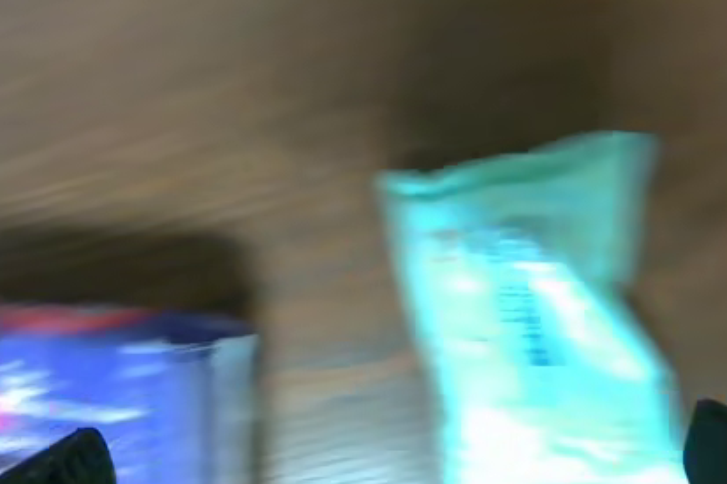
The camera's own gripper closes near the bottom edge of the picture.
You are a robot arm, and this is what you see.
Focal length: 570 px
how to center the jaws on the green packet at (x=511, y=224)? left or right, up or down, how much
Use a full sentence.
Aiming the tool tip at the green packet at (x=511, y=224) without moving forward requires 1.7 in right and 0.1 in up.
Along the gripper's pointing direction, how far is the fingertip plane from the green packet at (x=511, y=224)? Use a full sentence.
The approach depth from the fingertips to the green packet at (x=511, y=224) is about 4.2 in.
